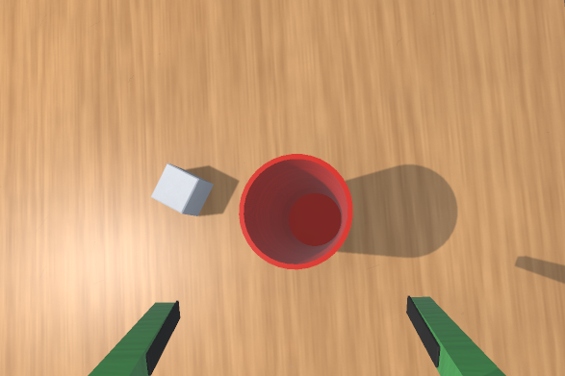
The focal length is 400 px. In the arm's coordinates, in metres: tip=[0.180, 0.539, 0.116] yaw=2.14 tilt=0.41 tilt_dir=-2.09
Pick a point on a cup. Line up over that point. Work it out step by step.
Cup: at (295, 212)
Going straight down, the gripper lands at: (340, 270)
Error right in the picture ≈ -0.033 m
Error up in the picture ≈ 0.047 m
Picture right, in the arm's axes = (cos(yaw), sin(yaw)) = (cos(2.14), sin(2.14)) = (-0.539, 0.842)
Picture up, in the arm's axes = (-sin(yaw), cos(yaw)) = (-0.842, -0.539)
Move = error right · picture right + error up · picture up = -0.033 · (-0.539, 0.842) + 0.047 · (-0.842, -0.539) = (-0.022, -0.053) m
Goal = tip + move = (0.180, 0.539) + (-0.022, -0.053) = (0.158, 0.486) m
Length of the move = √((-0.022)² + (-0.053)²) = 0.057 m
Already lined up (within 0.02 m)? 0.057 ≥ 0.02, so no
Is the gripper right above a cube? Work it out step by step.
Cube: at (182, 190)
Going straight down, the gripper lands at: (340, 270)
Error right in the picture ≈ -0.116 m
Error up in the picture ≈ 0.064 m
Picture right, in the arm's axes = (cos(yaw), sin(yaw)) = (cos(2.14), sin(2.14)) = (-0.539, 0.842)
Picture up, in the arm's axes = (-sin(yaw), cos(yaw)) = (-0.842, -0.539)
Move = error right · picture right + error up · picture up = -0.116 · (-0.539, 0.842) + 0.064 · (-0.842, -0.539) = (0.009, -0.132) m
Goal = tip + move = (0.180, 0.539) + (0.009, -0.132) = (0.189, 0.407) m
Length of the move = √(0.009² + (-0.132)²) = 0.132 m
Lined up (within 0.02 m)? 0.132 ≥ 0.02, so no
